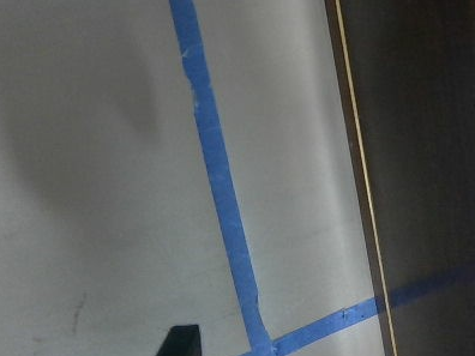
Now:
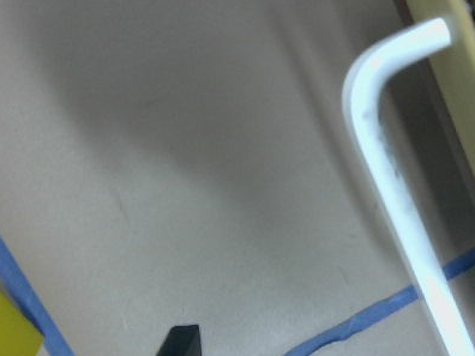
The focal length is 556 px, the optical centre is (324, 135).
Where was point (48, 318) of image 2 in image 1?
out of view
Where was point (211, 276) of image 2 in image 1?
out of view
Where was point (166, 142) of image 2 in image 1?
out of view
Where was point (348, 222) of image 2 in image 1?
[39, 319]
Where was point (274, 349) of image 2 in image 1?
out of view
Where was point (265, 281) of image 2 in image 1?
out of view
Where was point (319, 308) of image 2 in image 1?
out of view
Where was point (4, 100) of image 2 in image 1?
out of view
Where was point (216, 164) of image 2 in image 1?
out of view
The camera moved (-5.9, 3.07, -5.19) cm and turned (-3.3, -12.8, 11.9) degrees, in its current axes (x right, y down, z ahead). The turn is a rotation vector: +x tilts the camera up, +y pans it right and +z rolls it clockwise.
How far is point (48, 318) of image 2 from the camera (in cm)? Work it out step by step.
In image 1: out of view, so can't triangulate
Depth by eye ≈ 27.0 cm
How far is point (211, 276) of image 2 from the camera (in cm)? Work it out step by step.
In image 1: out of view, so can't triangulate
Depth by eye ≈ 28.5 cm
